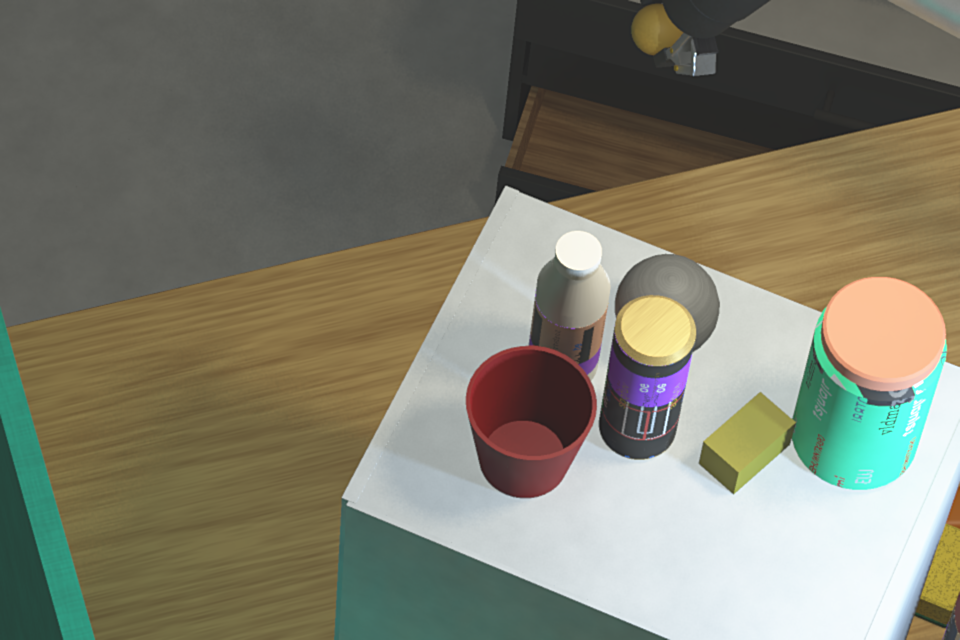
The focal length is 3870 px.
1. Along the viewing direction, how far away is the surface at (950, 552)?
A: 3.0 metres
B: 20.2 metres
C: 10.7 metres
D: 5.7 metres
A
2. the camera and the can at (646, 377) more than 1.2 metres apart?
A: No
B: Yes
B
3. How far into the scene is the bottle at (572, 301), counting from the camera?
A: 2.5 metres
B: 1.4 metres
A
